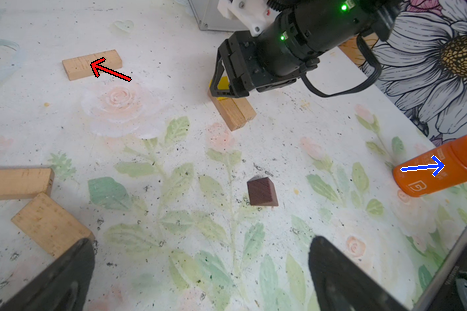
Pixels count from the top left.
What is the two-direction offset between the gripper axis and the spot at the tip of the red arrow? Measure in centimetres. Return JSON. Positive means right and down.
{"right_cm": -15.2, "down_cm": -1.8}
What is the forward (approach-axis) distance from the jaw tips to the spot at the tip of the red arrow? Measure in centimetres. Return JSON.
{"value_cm": 25.9}
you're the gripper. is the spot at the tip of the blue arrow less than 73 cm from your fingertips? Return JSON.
{"value": true}
